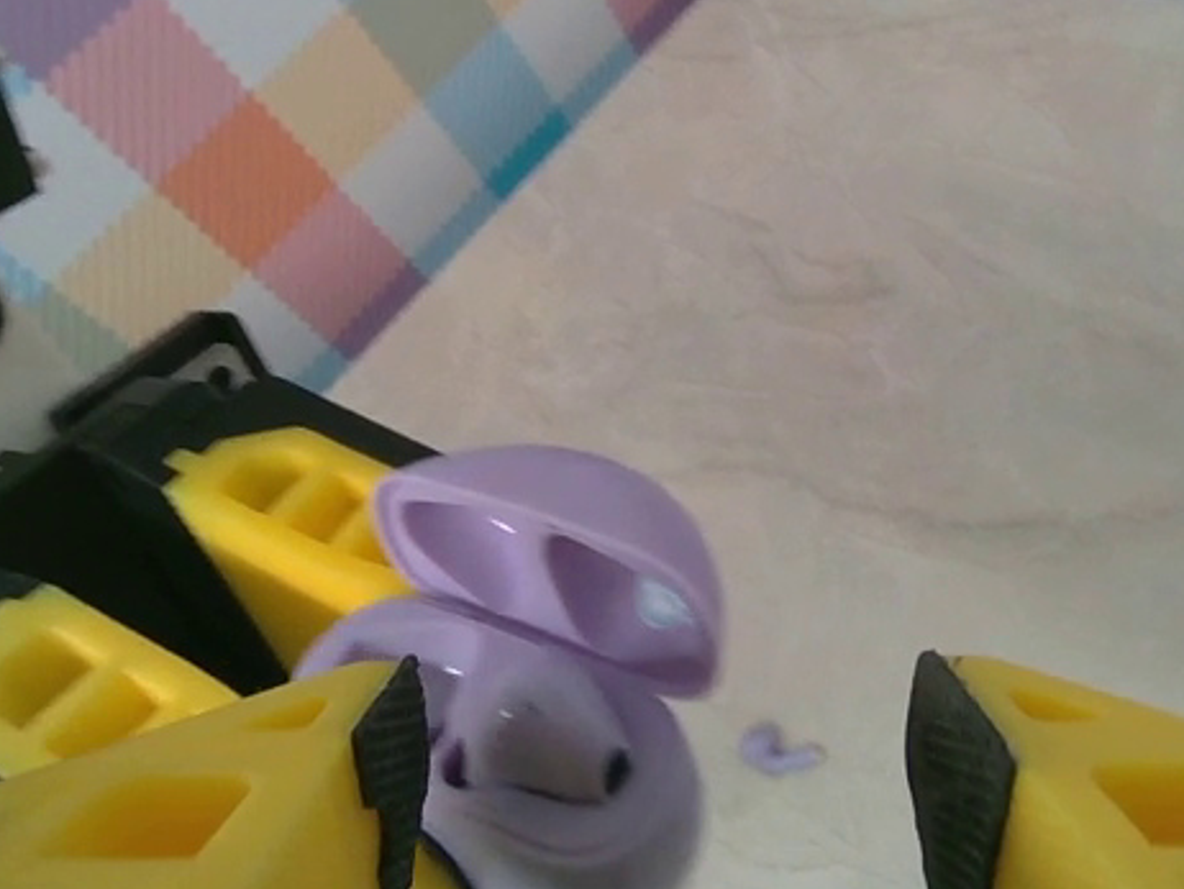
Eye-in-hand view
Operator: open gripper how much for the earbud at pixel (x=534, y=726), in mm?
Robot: Probably around 13 millimeters.
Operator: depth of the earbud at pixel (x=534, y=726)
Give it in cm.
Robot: That's 9.7 centimeters.
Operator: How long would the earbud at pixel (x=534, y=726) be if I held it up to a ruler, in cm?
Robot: Roughly 1.9 centimeters at its longest.
